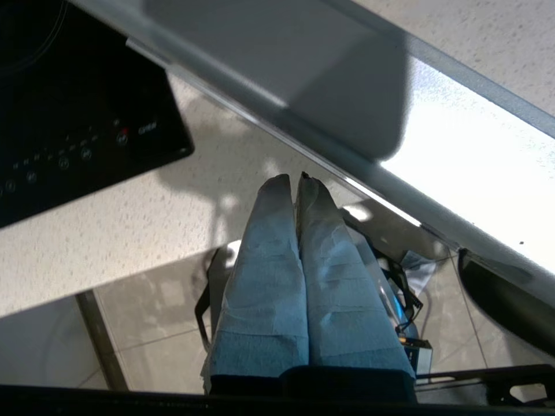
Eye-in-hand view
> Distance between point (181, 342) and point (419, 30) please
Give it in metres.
1.130 metres
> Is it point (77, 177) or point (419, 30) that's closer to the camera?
point (419, 30)
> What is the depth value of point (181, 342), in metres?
1.191 metres
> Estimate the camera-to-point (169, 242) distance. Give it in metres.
0.395 metres
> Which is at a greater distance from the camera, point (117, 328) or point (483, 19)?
point (117, 328)
